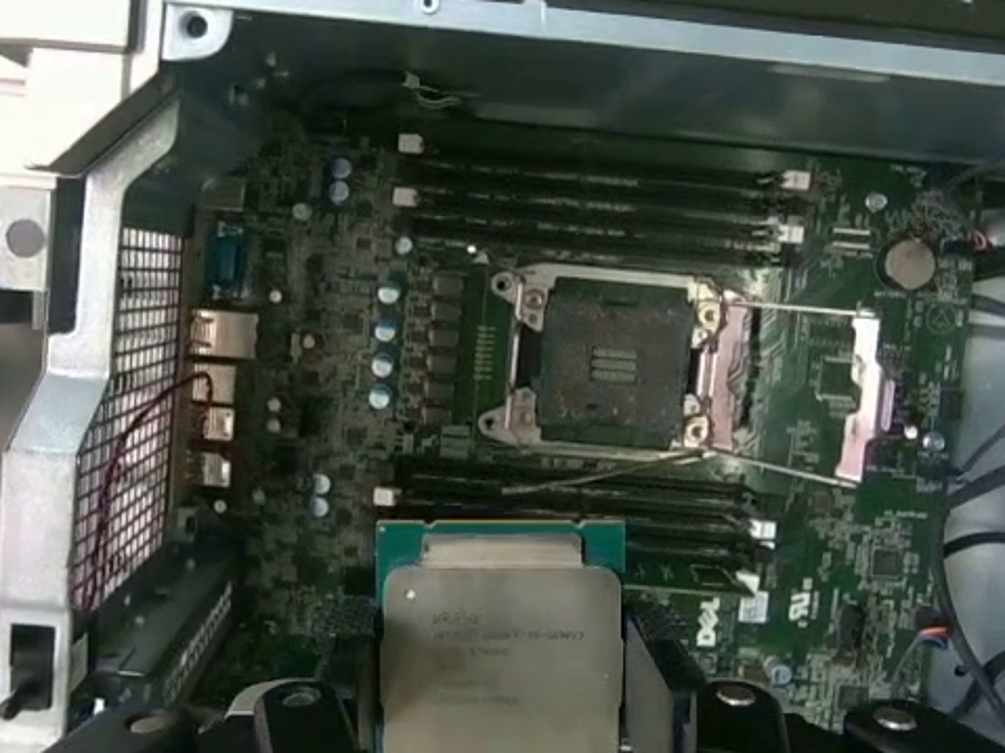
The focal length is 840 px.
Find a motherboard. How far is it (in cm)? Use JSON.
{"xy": [697, 345], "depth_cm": 33.4}
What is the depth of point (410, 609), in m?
0.149
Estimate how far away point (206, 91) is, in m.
0.213
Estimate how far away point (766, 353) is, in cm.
33.7
